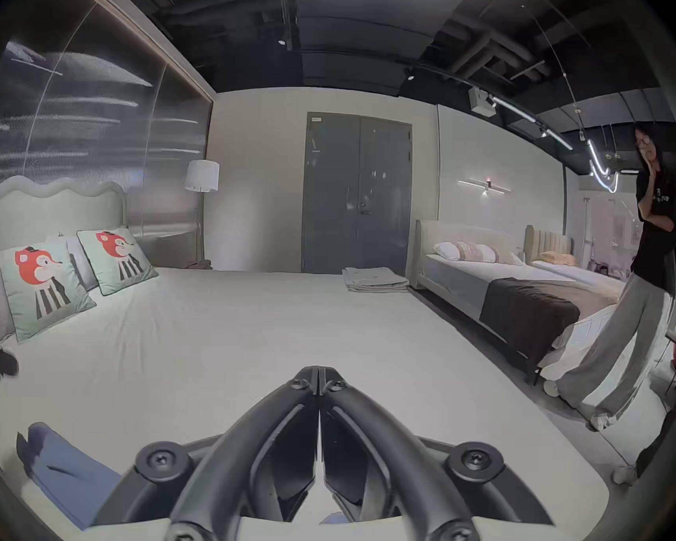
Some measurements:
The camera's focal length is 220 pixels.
Which of the point at (473, 190) or the point at (215, 402) is the shorter distance from the camera?
=> point at (215, 402)
How far does the point at (174, 390) sit from the point at (171, 290)? [centimeters] Digits only.
=> 72.2
How much extra distance from the camera does the point at (269, 88) have compared with the point at (174, 390)? [centimeters] Digits only.
=> 203.5
